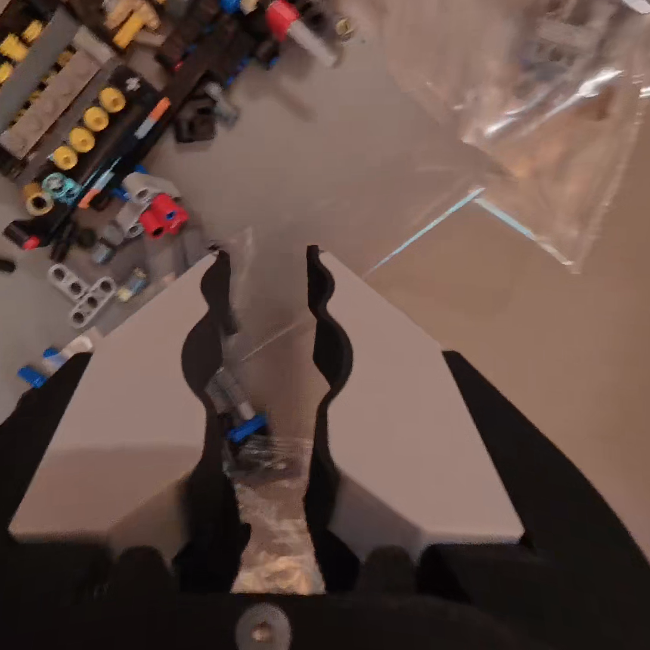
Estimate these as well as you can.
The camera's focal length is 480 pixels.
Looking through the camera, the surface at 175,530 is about 6.9 centimetres away.
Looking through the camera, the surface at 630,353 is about 21.4 centimetres away.
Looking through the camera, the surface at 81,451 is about 7.0 centimetres away.
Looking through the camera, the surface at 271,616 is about 5.3 centimetres away.
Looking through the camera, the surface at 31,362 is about 17.9 centimetres away.
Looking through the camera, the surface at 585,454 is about 21.9 centimetres away.
